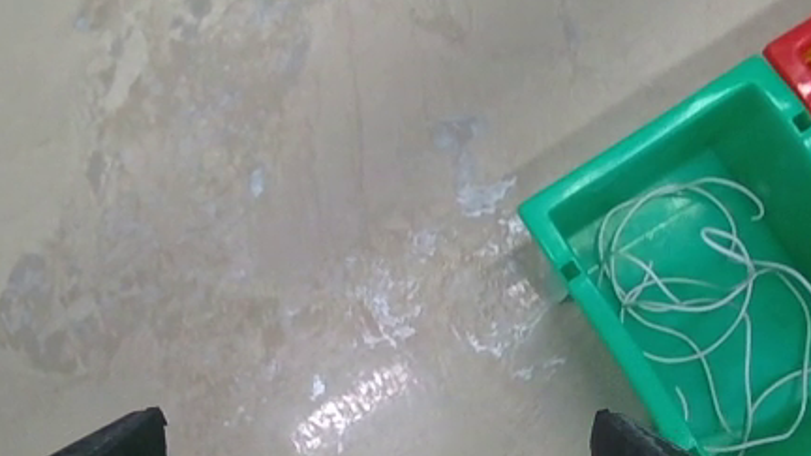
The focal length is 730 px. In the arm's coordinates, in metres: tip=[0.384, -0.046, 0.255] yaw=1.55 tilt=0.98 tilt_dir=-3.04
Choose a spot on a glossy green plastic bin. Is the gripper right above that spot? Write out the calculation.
Glossy green plastic bin: pixel (744, 130)
Where the gripper would land: (469, 408)
Gap right in the image ~ 0.128 m
Gap up in the image ~ 0.125 m
Image right, in the arm's axes = (cos(yaw), sin(yaw)) = (cos(1.55), sin(1.55)) = (0.021, 1.000)
Image up, in the arm's axes = (-sin(yaw), cos(yaw)) = (-1.000, 0.021)
Move = gap right * image right + gap up * image up = 0.128 * (0.021, 1.000) + 0.125 * (-1.000, 0.021) = (-0.122, 0.131) m
New position = tip + move = (0.384, -0.046) + (-0.122, 0.131) = (0.262, 0.085) m
Length of the move = sqrt((-0.122)**2 + 0.131**2) = 0.179 m
Lined up (within 0.02 m)? 0.179 >= 0.02, so no
